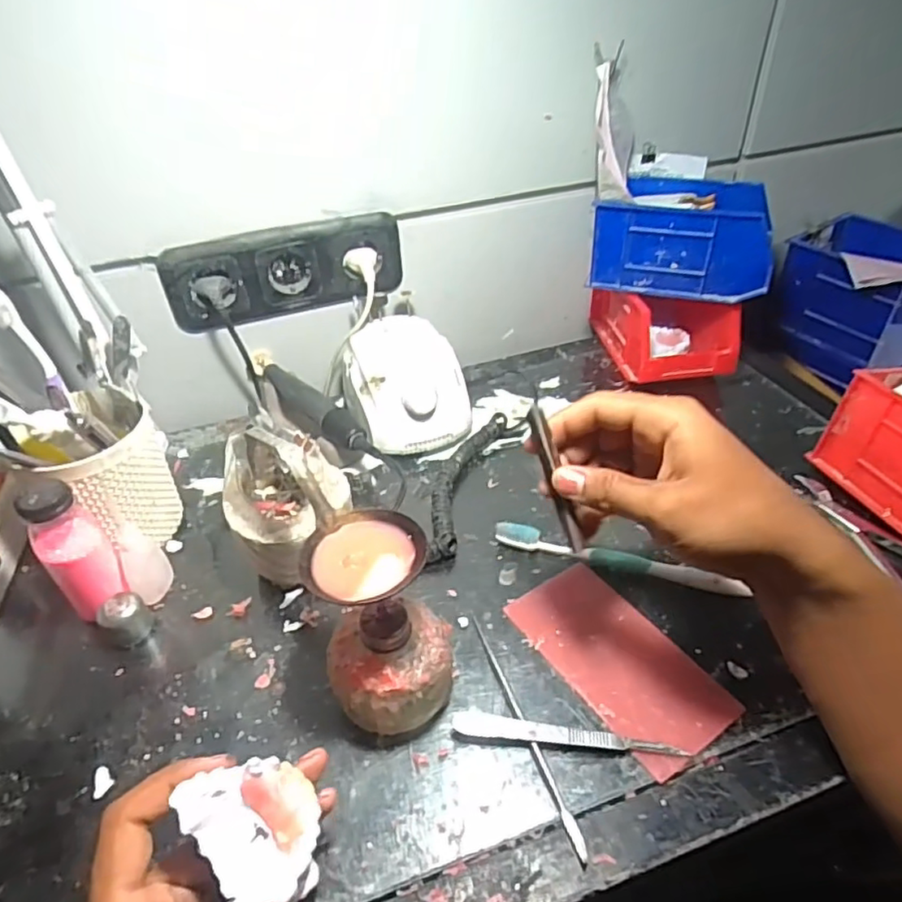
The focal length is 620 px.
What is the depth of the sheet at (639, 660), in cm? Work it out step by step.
Opposite edges: (549, 579), (705, 749)
Physical span across the line of sight ≈ 15.4 cm
Span in the image = √((705 - 549)² + (749 - 579)²) = 231 px
Distance from the camera = focal length × physical span / span in the image = 620 × 15.4 / 231 = 41.3 cm
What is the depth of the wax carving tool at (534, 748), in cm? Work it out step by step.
Opposite edges: (473, 616), (587, 864)
Physical span across the line of sight ≈ 16.7 cm
Span in the image = √((587 - 473)² + (864 - 616)²) = 273 px
Distance from the camera = focal length × physical span / span in the image = 620 × 16.7 / 273 = 37.9 cm
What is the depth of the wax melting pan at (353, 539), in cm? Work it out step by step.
Opposite edges: (244, 434), (420, 572)
Physical span across the line of sight ≈ 13.0 cm
Span in the image = √((420 - 244)² + (572 - 434)²) = 224 px
Distance from the camera = focal length × physical span / span in the image = 620 × 13.0 / 224 = 36.0 cm
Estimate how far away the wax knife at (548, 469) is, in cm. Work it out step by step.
Opposite edges: (532, 404), (578, 552)
Physical span across the line of sight ≈ 8.9 cm
Span in the image = √((578 - 532)² + (552 - 404)²) = 155 px
Distance from the camera = focal length × physical span / span in the image = 620 × 8.9 / 155 = 35.6 cm
